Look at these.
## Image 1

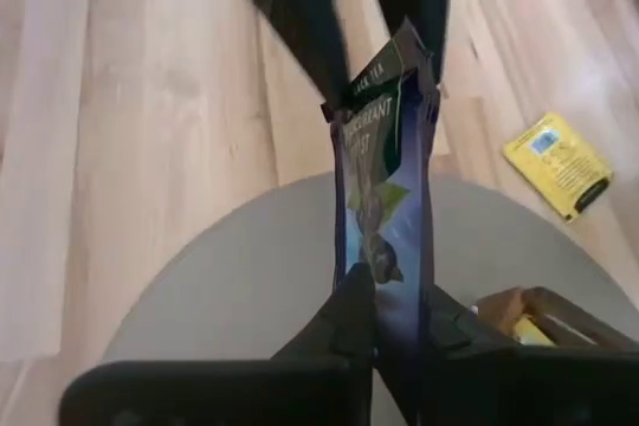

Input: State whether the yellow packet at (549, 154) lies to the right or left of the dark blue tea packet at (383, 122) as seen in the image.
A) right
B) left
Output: A
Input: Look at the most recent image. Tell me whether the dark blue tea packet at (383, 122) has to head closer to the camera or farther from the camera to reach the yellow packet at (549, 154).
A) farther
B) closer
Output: A
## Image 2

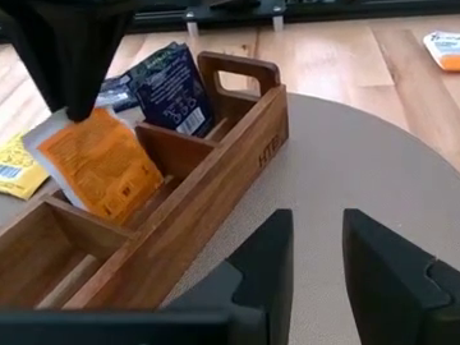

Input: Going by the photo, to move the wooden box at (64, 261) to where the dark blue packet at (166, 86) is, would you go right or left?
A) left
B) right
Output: B
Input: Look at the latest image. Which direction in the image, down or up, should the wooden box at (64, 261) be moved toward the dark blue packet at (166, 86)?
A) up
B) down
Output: A
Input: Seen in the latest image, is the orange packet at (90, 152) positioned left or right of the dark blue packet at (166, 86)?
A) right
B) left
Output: B
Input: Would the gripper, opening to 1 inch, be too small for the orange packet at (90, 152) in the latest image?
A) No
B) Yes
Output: B
